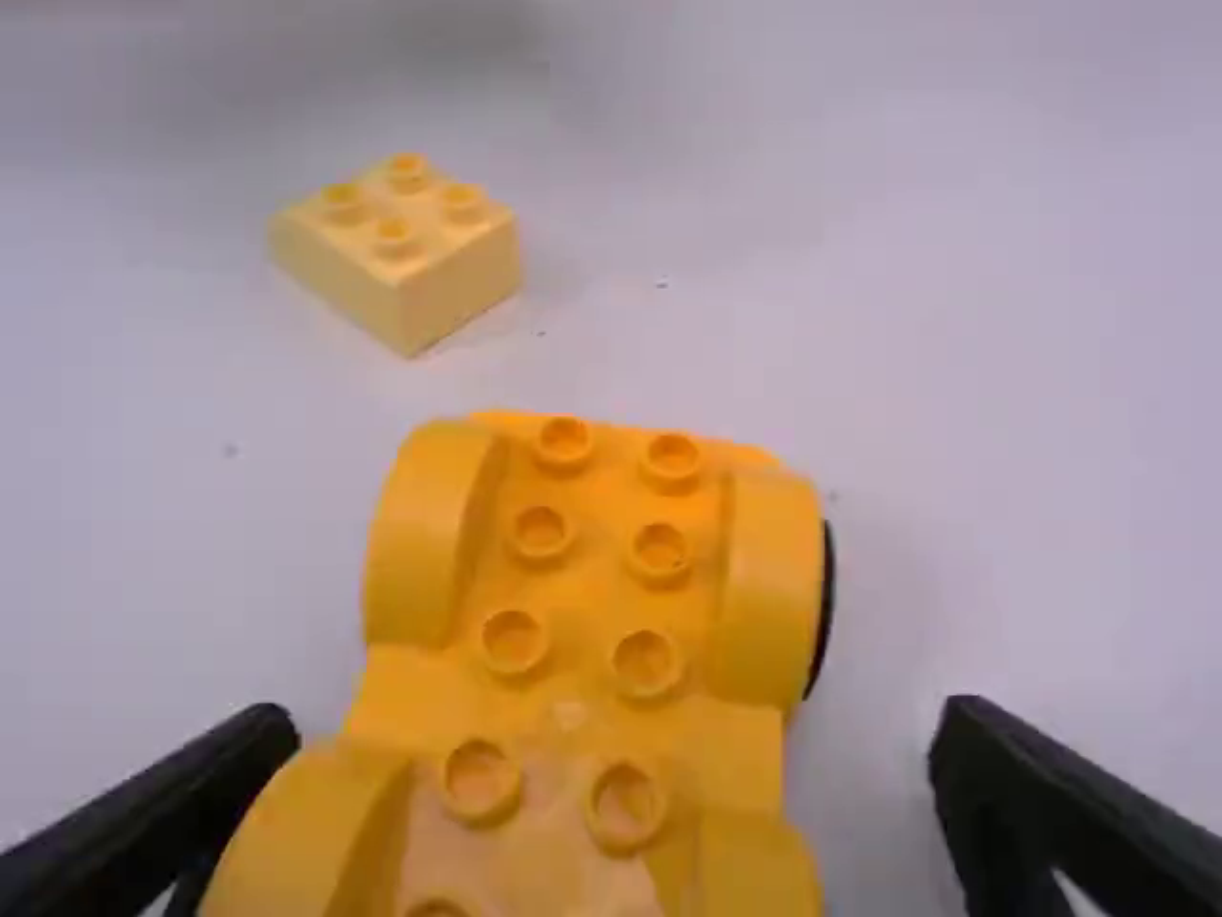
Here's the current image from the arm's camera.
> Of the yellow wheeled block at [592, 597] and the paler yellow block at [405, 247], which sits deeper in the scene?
The paler yellow block
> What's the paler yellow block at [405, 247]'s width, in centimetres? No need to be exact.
4 cm
